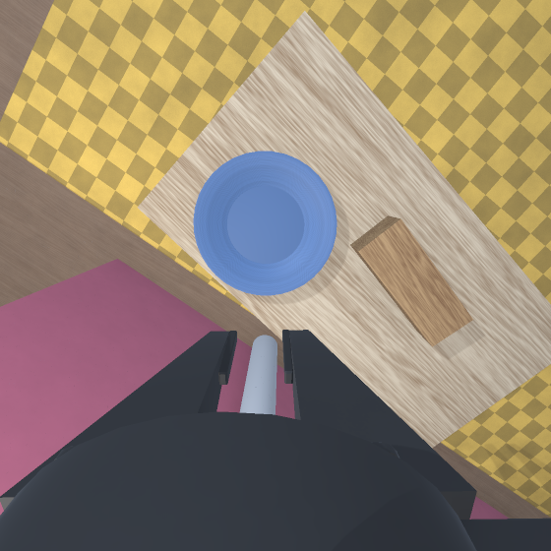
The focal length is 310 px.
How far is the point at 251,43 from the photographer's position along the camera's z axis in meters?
0.330

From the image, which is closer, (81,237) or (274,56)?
(274,56)

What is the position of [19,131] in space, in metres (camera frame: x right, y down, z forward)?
(-0.294, -0.165, 0.358)

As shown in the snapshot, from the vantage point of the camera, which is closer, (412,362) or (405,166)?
(405,166)

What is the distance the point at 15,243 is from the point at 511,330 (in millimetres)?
1351

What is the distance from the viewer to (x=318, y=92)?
1.112 ft

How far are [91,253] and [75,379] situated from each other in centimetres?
58.8

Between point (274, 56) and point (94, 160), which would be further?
point (94, 160)

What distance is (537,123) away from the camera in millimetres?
345

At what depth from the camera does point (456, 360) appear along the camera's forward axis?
16.51 inches

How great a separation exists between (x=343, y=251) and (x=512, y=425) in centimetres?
35.9

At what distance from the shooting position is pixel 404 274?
0.346 metres

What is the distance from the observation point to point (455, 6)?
0.318 meters

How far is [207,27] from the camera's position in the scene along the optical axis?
32.7cm

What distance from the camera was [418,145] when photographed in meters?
0.353

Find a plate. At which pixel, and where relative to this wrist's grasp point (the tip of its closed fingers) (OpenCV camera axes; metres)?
[265, 222], offset (-0.007, -0.083, 0.264)

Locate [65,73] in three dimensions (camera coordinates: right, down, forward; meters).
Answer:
(-0.230, -0.221, 0.341)

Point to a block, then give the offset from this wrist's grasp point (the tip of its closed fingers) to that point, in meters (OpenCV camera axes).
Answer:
(411, 279), offset (0.157, -0.016, 0.239)

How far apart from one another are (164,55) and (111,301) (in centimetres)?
67.6
